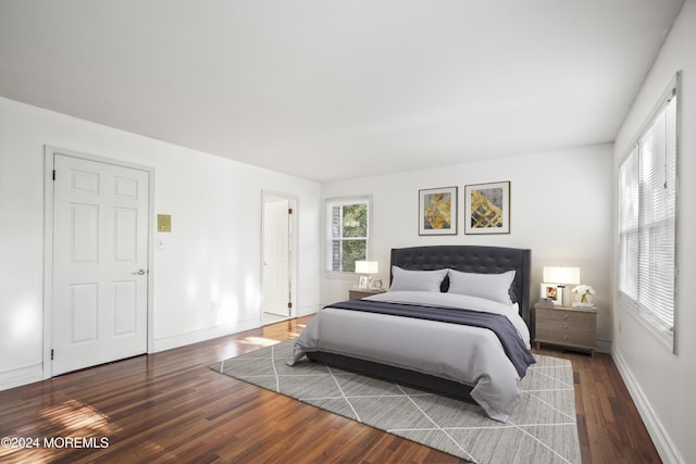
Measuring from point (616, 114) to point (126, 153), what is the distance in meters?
5.03

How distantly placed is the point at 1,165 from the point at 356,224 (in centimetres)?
461

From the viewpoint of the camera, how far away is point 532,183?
15.5ft

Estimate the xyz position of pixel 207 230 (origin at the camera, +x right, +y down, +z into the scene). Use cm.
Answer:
(-190, -1, 476)

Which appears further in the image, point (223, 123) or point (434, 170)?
point (434, 170)

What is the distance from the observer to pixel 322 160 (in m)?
5.07

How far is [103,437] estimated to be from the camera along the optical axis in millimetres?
2285

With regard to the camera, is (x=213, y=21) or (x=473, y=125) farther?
(x=473, y=125)

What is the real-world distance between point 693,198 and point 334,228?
5.33 metres

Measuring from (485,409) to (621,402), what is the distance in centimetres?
119

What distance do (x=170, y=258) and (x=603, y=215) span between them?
530 centimetres

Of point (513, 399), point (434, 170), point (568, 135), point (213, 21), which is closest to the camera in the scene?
point (213, 21)

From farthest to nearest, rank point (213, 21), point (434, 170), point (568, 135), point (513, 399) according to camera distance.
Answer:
1. point (434, 170)
2. point (568, 135)
3. point (513, 399)
4. point (213, 21)

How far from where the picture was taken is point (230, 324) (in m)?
5.04

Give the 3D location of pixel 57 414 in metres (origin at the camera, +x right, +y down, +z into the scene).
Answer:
(-2.13, 1.34, 2.58)

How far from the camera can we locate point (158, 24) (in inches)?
78.7

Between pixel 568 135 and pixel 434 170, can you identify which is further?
pixel 434 170

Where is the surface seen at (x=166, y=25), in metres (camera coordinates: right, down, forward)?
(-1.03, -1.18, 2.01)

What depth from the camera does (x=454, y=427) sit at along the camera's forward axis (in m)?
2.41

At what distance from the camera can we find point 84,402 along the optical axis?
2.79 metres

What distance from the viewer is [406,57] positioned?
233 centimetres

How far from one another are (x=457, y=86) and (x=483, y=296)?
2482mm

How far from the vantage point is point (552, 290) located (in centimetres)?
440
